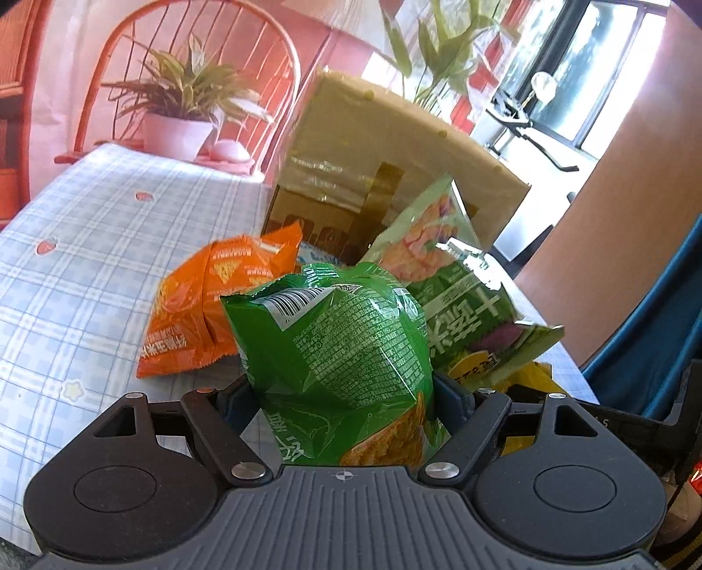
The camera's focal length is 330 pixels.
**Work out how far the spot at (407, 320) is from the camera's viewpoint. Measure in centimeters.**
11.9cm

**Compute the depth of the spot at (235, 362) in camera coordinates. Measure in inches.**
9.8in

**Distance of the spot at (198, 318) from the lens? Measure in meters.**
0.192m

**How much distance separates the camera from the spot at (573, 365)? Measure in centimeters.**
52.5cm

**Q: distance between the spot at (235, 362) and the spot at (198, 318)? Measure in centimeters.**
6.9cm

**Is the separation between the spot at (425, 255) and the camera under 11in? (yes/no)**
yes

